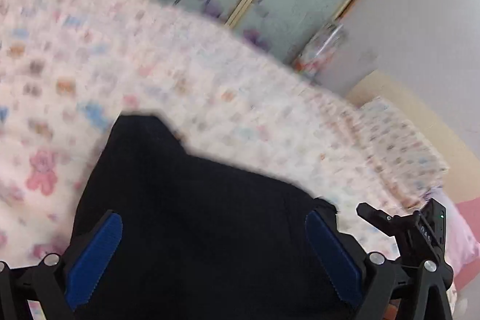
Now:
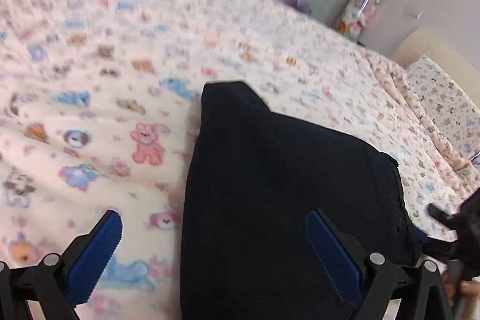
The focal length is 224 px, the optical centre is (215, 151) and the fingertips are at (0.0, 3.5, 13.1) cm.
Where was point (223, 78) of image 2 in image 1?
[144, 109]
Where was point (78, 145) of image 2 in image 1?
out of view
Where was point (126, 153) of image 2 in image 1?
[22, 177]
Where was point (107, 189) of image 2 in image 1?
[0, 211]
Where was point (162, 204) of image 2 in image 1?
[47, 235]
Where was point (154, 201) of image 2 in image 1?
[40, 231]
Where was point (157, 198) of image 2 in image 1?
[43, 228]
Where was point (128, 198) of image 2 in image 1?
[17, 224]
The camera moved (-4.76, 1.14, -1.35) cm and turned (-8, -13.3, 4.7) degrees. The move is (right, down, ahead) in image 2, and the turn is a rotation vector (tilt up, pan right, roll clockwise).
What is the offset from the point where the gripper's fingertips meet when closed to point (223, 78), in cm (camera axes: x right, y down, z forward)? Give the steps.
Same point in image 1: (144, 109)
Lens distortion: too large to triangulate
Depth by eye ≈ 32.1 cm
Right of the camera ≈ 1.2 cm
Down from the camera ≈ -10.9 cm
From the fingertips = (right, down, depth) − fingertips = (1.2, -10.9, 32.1) − (0.0, 3.5, 13.1) = (1.2, -14.4, 19.0) cm
Between the fingers? no
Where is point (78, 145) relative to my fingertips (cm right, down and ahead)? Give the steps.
Same point in image 1: out of view, so can't triangulate
Depth by eye ≈ 17.4 cm
Right of the camera ≈ -12.3 cm
Down from the camera ≈ -0.5 cm
From the fingertips = (right, down, depth) − fingertips = (-12.3, -0.5, 17.4) − (0.0, 3.5, 13.1) = (-12.3, -4.0, 4.3) cm
Between the fingers? no
